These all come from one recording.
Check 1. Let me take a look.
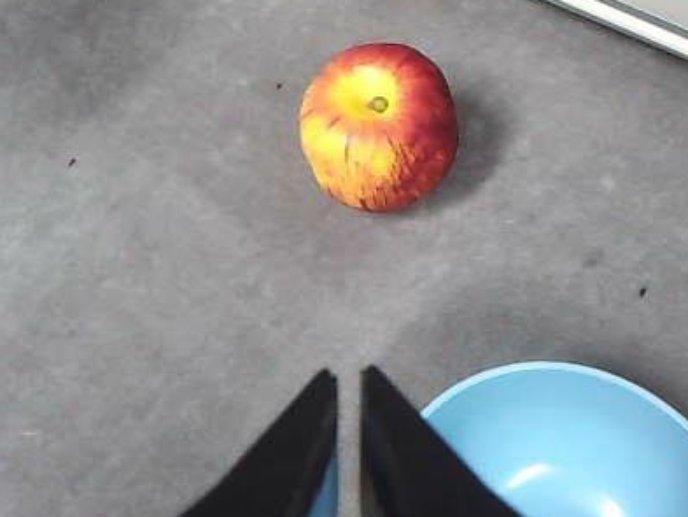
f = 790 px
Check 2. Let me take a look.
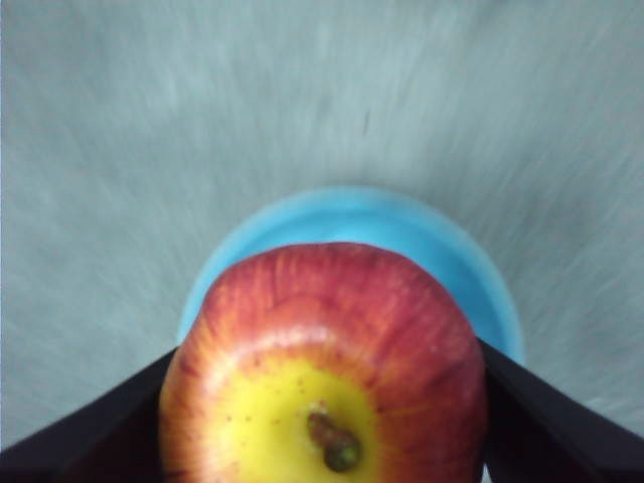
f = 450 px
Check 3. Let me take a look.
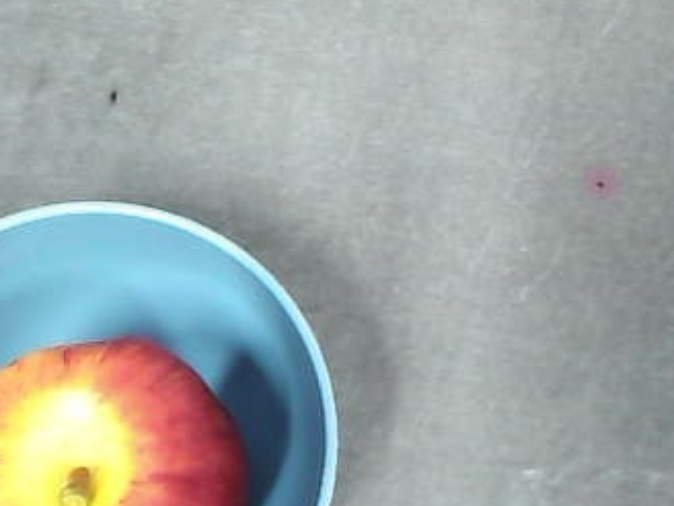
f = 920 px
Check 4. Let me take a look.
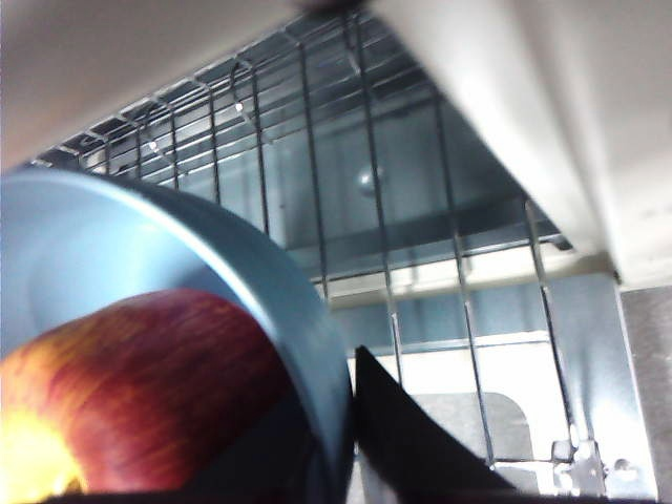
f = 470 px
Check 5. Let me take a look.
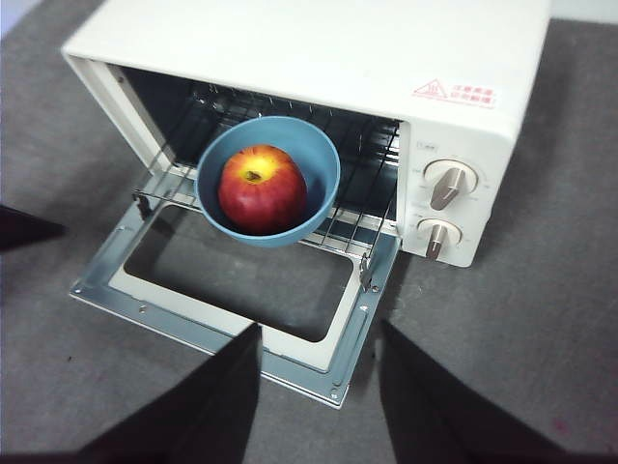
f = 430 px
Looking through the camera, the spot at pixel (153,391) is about 16 inches away.
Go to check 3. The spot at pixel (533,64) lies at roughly 12 inches from the camera.
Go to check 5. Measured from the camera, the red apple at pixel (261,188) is 13 inches away.
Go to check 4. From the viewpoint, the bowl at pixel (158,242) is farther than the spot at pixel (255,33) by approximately 1 inch.
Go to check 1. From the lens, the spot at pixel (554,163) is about 15 inches away.
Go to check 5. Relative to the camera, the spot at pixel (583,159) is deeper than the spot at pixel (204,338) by 3 inches.
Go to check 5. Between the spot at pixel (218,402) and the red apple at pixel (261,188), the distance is 10 inches.
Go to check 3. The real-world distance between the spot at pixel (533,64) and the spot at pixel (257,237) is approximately 4 inches.
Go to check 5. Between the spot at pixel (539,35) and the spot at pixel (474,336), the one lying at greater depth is the spot at pixel (474,336).
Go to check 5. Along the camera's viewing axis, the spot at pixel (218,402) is 3 inches out.
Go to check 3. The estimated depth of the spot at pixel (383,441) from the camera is 11 inches.
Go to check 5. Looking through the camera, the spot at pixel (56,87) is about 26 inches away.
